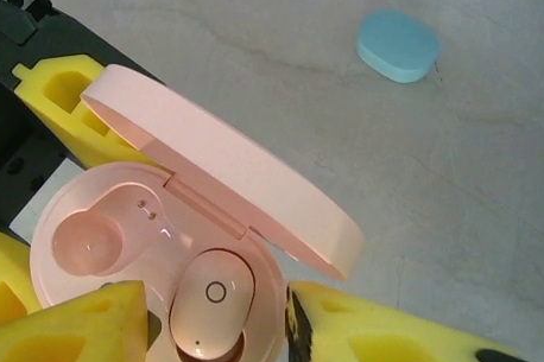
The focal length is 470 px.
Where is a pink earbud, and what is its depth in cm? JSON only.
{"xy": [215, 293], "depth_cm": 9.6}
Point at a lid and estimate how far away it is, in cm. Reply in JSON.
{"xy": [226, 175], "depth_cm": 7.0}
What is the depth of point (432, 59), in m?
0.322
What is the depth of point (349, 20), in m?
0.375
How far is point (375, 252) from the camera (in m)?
0.301
